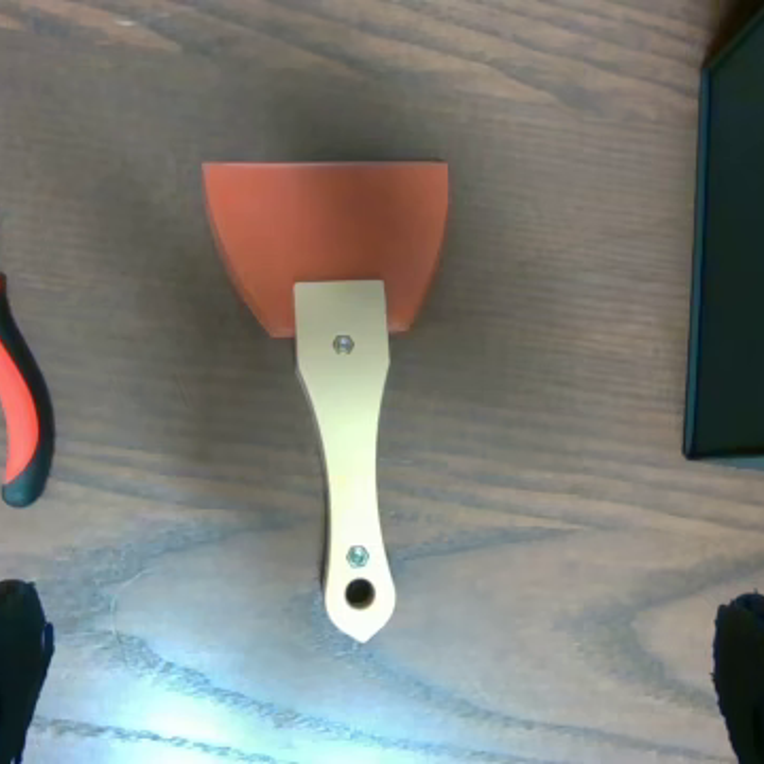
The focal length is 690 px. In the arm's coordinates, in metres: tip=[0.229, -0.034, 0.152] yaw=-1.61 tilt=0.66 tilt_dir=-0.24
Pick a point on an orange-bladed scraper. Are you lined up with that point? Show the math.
Orange-bladed scraper: pixel (330, 226)
Where the gripper would land if it went straight down: (311, 554)
Offset right in the picture ~ 0.003 m
Offset up in the picture ~ 0.123 m
Picture right, in the arm's axes = (cos(yaw), sin(yaw)) = (cos(-1.61), sin(-1.61)) = (-0.039, -0.999)
Picture up, in the arm's axes = (-sin(yaw), cos(yaw)) = (0.999, -0.039)
Move = offset right * picture right + offset up * picture up = 0.003 * (-0.039, -0.999) + 0.123 * (0.999, -0.039) = (0.123, -0.008) m
Goal = tip + move = (0.229, -0.034) + (0.123, -0.008) = (0.352, -0.042) m
Length of the move = sqrt(0.123**2 + (-0.008)**2) = 0.123 m
Lined up (within 0.02 m)? 0.123 >= 0.02, so no
